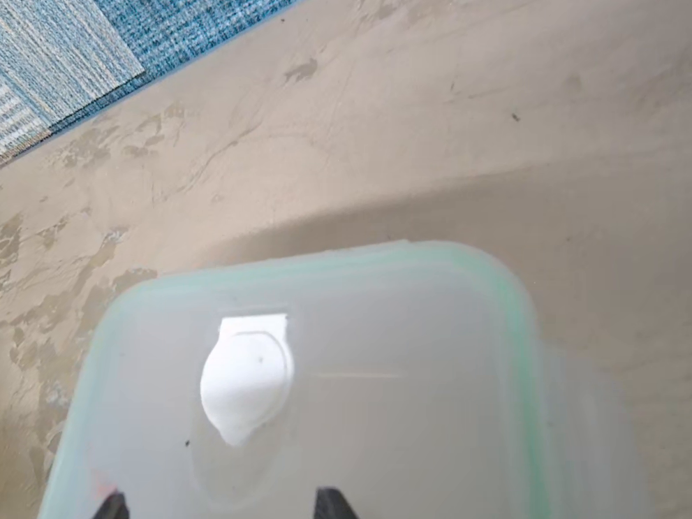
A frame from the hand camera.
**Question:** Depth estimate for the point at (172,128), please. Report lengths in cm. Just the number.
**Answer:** 32.6

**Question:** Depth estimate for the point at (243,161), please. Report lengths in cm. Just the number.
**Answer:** 28.3

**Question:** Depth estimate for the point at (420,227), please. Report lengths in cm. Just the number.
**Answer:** 22.2

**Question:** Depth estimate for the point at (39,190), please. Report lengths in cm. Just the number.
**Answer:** 36.2

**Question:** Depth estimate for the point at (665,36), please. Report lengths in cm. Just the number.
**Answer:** 22.8

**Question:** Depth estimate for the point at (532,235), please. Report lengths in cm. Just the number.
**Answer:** 20.5

